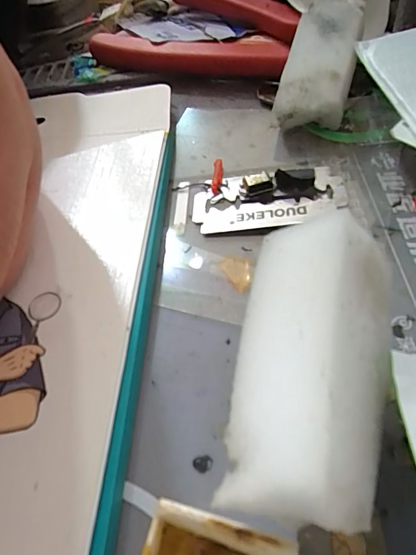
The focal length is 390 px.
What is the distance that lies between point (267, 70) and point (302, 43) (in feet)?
0.06

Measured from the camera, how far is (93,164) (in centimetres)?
12.8

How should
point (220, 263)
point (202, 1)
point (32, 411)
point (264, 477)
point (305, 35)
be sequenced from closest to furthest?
point (264, 477)
point (32, 411)
point (220, 263)
point (305, 35)
point (202, 1)

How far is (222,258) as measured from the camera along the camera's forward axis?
0.10 metres

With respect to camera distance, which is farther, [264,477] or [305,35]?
[305,35]

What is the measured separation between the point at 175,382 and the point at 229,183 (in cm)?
6.1

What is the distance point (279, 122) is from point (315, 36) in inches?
1.17

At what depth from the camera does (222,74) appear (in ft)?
0.48

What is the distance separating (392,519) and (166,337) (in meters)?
0.06

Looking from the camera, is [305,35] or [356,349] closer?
[356,349]

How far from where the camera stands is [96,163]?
0.13 metres

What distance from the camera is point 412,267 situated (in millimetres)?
93

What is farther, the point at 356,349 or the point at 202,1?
the point at 202,1

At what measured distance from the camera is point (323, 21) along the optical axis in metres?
0.13

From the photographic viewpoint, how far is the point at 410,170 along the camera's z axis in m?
0.11

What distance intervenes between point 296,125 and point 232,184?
3.3cm

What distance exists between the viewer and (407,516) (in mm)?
67

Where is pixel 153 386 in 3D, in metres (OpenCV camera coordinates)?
(-0.012, 0.024, 0.085)

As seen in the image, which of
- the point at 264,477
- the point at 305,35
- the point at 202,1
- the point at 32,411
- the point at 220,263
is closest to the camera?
the point at 264,477

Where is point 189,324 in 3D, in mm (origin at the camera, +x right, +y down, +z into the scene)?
(-4, 11, 92)

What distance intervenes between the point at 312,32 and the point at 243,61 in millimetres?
27

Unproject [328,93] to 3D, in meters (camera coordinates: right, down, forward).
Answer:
(0.036, -0.055, 0.114)

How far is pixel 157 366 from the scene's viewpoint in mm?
88
